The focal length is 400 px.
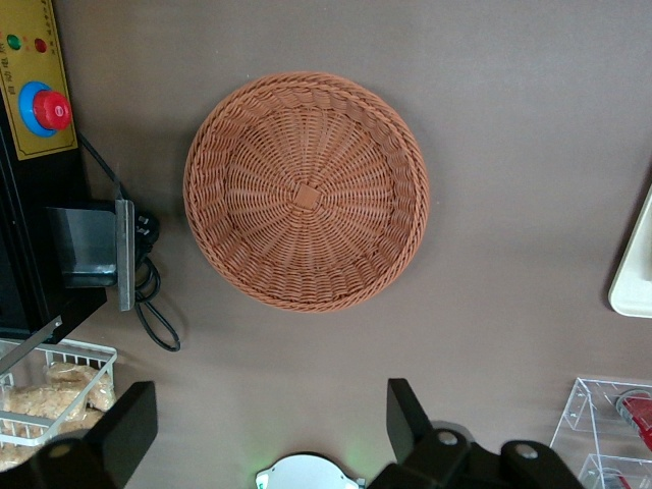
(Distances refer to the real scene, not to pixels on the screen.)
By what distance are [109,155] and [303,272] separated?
300 millimetres

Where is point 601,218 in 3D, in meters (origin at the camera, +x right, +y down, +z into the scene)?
(0.351, -0.040, 0.505)

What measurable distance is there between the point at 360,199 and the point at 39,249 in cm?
38.5

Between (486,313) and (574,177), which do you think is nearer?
(574,177)

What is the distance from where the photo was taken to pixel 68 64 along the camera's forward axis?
0.479 meters

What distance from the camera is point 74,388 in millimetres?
618

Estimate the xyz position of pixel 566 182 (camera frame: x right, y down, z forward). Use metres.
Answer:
(0.297, -0.084, 0.490)

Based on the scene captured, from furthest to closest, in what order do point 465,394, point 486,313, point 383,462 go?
point 383,462, point 465,394, point 486,313

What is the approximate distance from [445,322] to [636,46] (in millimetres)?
396

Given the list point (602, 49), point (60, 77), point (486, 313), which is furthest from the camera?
point (486, 313)

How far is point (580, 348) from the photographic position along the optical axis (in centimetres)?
58.2

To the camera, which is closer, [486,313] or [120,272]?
[120,272]

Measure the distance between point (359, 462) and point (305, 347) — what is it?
0.259 m

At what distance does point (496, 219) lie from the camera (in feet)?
1.689

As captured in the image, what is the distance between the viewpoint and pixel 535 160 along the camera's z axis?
1.581ft

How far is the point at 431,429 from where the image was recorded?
0.112 metres

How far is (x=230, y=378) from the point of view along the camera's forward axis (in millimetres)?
653

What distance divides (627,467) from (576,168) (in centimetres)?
53.4

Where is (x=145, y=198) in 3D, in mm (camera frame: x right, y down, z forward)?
(-251, -71, 539)

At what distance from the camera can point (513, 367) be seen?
603 millimetres

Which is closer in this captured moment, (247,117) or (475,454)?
(475,454)

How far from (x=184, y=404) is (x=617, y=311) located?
691 millimetres

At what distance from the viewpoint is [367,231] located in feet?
1.705
